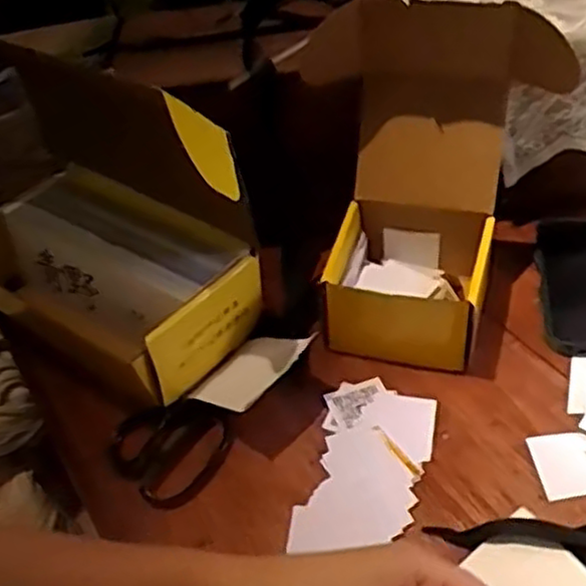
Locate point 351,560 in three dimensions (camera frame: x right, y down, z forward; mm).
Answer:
(28, 127, 352)

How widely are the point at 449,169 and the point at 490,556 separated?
27.4cm

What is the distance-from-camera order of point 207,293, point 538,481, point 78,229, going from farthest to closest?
point 78,229, point 207,293, point 538,481

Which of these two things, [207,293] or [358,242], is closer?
[207,293]

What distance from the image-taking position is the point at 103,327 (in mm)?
598

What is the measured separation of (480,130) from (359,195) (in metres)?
0.103

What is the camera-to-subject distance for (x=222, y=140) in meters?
0.443

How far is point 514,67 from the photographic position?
522 mm

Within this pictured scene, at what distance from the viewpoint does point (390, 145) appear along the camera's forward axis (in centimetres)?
56.6

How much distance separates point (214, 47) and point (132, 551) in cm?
40.5

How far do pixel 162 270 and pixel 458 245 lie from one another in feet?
0.754

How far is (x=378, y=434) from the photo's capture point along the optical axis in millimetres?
504

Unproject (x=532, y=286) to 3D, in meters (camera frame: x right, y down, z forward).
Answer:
(0.195, -0.005, 0.597)

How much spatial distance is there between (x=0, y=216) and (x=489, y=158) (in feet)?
1.310

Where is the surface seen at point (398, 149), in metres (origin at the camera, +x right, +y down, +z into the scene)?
(0.081, -0.111, 0.563)

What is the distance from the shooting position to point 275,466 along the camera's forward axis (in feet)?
1.639

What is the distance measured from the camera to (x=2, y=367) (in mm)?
835

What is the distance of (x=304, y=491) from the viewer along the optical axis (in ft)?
1.569

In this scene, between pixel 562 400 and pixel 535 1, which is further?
pixel 535 1

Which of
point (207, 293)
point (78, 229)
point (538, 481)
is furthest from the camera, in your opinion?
point (78, 229)

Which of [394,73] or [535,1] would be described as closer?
[394,73]

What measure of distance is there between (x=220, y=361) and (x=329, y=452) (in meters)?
0.113

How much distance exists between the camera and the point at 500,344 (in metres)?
0.558
